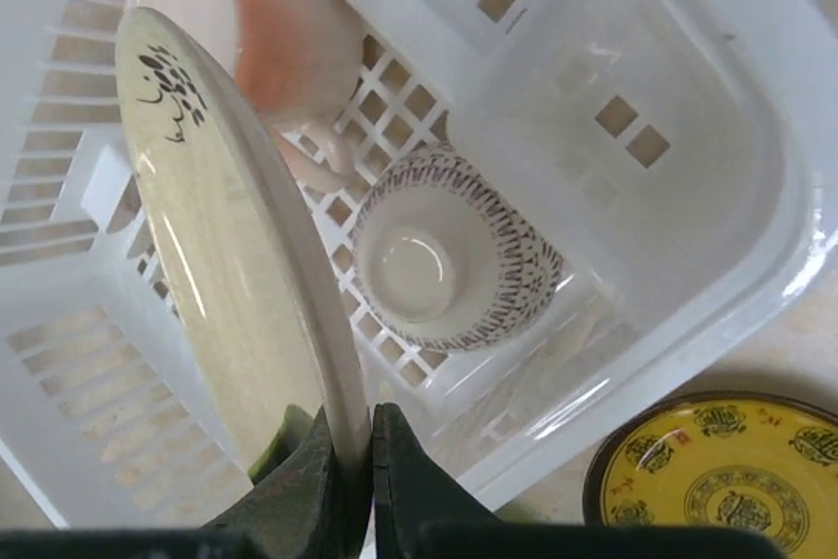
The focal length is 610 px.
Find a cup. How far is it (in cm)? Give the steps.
Position in the image: (455, 271)
Edges: (372, 190), (516, 333)
Size in the image = sqrt((516 - 372)**2 + (333 - 190)**2) = 203 px
Physical size ~ 10.1 cm
Distance = focal length * physical size / size in the image = 610 * 10.1 / 203 = 30.3 cm
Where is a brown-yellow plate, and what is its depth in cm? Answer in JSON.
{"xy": [770, 465], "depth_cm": 29.3}
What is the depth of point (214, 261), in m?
0.185
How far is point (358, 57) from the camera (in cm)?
31.6
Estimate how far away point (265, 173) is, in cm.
11.1
